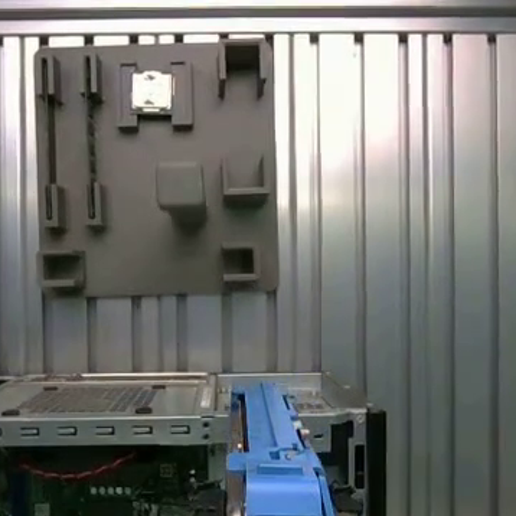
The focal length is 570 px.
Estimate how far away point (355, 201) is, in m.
0.504
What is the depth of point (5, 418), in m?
0.333
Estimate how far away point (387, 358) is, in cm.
50.6
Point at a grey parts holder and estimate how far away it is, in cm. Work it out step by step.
Pixel: (111, 232)
Opposite edges: (151, 46), (159, 294)
Apparent size = sqrt((159 - 151)^2 + (294 - 46)^2) = 248 px
Real size ≈ 21.4 cm
Distance from the camera = focal length * real size / apparent size = 570 * 21.4 / 248 = 49.2 cm
